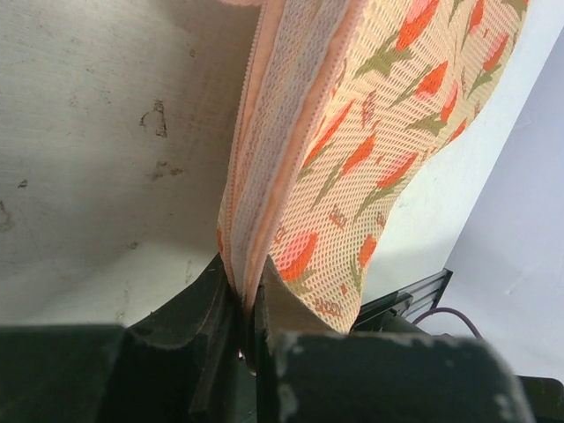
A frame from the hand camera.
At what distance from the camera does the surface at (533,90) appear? ~64.0 centimetres
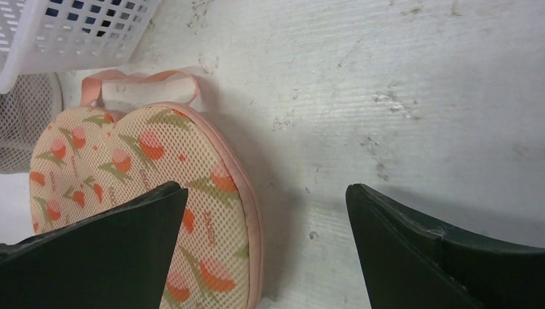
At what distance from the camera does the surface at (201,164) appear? ~19.2 centimetres
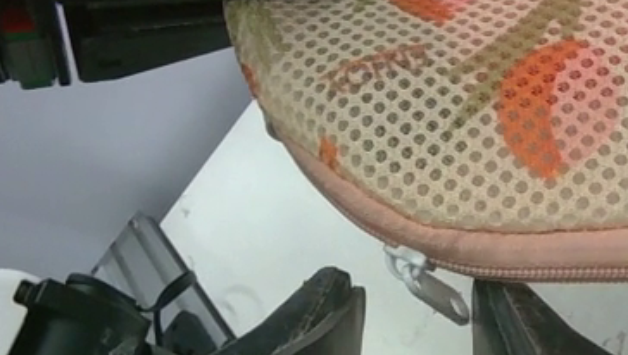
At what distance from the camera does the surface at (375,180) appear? ~13.1 centimetres
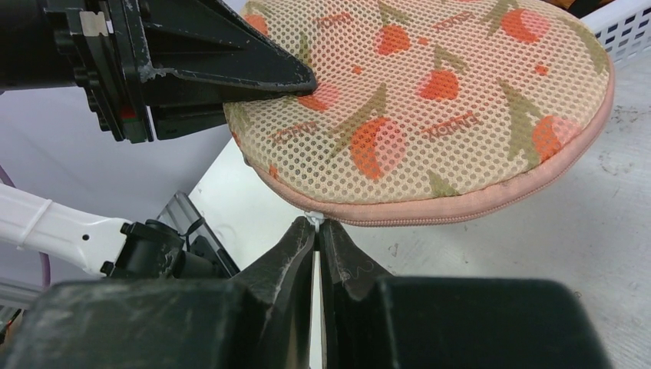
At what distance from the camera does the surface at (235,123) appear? ~15.6 centimetres
